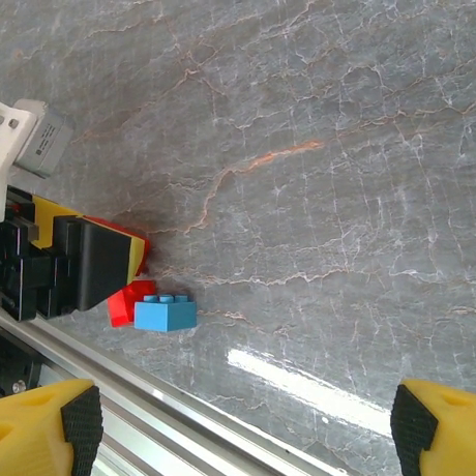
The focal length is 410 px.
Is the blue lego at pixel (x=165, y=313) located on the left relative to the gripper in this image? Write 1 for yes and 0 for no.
1

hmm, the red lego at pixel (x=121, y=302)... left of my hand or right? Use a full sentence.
With the gripper as reference, the red lego at pixel (x=121, y=302) sits to the left.

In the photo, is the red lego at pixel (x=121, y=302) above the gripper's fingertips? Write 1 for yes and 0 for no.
1.

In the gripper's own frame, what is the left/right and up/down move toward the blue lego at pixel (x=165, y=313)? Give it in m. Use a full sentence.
The sideways and vertical offset from the gripper's axis to the blue lego at pixel (x=165, y=313) is 0.055 m to the left and 0.090 m down.

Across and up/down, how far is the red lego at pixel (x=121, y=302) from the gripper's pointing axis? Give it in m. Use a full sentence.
The in-plane displacement from the gripper axis to the red lego at pixel (x=121, y=302) amounts to 0.091 m to the left and 0.097 m down.

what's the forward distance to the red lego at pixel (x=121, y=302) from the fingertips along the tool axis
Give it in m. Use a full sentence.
Measured along the approach axis, the fingertips are short of the red lego at pixel (x=121, y=302) by 0.181 m.

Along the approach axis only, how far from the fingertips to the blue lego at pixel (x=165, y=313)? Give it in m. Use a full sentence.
The fingertips would draw level with the blue lego at pixel (x=165, y=313) after a forward move of 0.160 m.

